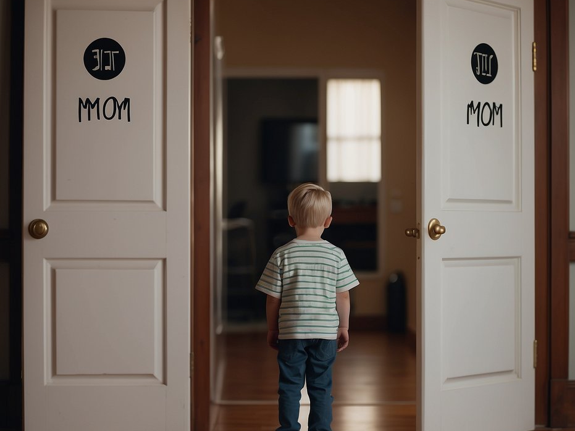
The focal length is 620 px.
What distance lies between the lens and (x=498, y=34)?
108 inches

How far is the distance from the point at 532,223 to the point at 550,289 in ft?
1.07

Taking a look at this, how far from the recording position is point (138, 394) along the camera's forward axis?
2575 mm

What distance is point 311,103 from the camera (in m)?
8.00

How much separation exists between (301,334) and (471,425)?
0.88 metres

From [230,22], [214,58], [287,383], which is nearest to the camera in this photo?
[287,383]

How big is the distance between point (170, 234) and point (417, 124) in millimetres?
1129

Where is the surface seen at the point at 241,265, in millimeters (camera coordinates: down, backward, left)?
(560, -6980, 515)

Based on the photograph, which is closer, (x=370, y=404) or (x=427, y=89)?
(x=427, y=89)

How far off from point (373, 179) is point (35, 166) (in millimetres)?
3917

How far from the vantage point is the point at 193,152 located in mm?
2724

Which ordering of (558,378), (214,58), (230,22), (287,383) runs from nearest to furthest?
(287,383), (558,378), (214,58), (230,22)

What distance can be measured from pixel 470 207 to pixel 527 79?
2.20 feet

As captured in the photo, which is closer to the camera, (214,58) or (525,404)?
(525,404)

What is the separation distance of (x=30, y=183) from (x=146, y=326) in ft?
2.49

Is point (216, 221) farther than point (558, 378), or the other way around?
point (216, 221)

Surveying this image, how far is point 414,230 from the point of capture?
2.55 m

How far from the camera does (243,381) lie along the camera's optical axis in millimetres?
3787

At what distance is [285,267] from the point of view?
2.34 m

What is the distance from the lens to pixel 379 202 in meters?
5.83

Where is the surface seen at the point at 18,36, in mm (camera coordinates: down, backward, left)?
(-789, -2756, 1186)

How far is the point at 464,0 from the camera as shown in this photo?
2637 mm

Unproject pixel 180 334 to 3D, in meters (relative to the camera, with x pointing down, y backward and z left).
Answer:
(0.50, -2.60, 0.45)
